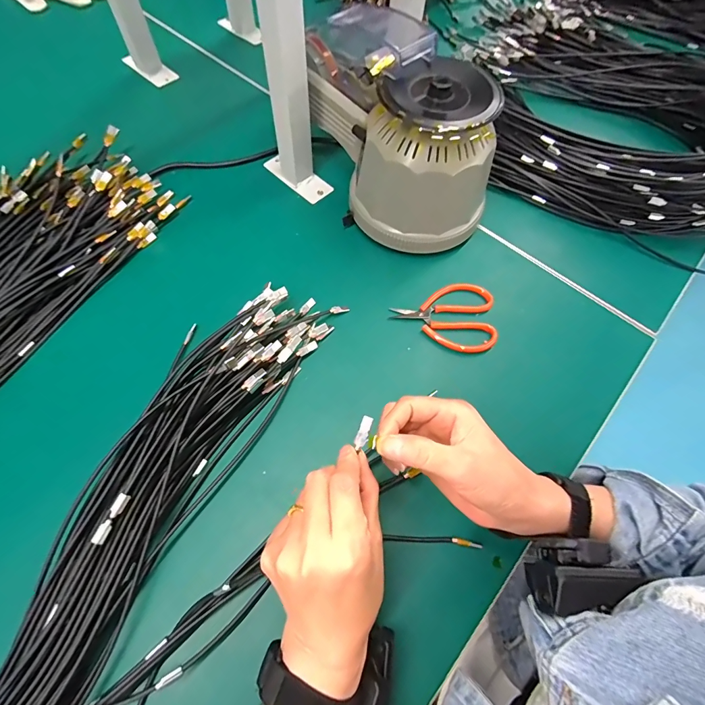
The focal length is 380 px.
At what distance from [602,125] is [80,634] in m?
0.88

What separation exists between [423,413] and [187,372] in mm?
216

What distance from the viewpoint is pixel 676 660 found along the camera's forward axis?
186 millimetres

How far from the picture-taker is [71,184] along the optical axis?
46.6 centimetres

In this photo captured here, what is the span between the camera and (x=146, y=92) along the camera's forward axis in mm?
582

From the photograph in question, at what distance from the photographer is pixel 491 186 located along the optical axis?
0.51 m

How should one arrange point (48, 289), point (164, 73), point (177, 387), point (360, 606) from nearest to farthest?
1. point (360, 606)
2. point (177, 387)
3. point (48, 289)
4. point (164, 73)

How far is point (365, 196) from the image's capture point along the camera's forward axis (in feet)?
1.41

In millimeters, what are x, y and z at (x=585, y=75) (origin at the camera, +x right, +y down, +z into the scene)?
(381, -452, 619)

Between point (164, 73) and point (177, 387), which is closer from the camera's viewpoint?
point (177, 387)

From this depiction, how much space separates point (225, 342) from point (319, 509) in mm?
201

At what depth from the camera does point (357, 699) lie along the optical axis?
231 millimetres

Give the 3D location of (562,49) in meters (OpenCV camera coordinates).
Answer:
(0.344, -0.495, 0.618)

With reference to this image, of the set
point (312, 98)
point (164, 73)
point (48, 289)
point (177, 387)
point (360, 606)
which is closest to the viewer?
point (360, 606)

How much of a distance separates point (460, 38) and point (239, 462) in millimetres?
793

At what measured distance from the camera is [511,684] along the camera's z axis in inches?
12.24

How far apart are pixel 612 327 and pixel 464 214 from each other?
21.0 cm

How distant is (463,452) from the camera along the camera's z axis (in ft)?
0.80

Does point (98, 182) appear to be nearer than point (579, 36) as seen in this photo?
Yes

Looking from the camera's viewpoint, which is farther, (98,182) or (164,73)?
(164,73)

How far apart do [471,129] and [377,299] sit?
0.594ft

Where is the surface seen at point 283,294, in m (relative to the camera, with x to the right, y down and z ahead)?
(-0.071, -0.060, 0.390)

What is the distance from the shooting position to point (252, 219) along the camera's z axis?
1.582 feet
